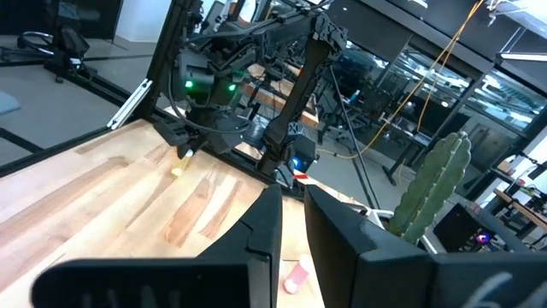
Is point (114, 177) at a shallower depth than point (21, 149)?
yes

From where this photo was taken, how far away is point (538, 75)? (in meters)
4.17 m

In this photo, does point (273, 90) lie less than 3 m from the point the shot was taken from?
yes

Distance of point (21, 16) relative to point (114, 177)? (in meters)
2.96 m

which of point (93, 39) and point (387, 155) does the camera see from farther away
point (387, 155)

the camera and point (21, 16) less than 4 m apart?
yes

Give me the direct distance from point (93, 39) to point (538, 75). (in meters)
6.22 m

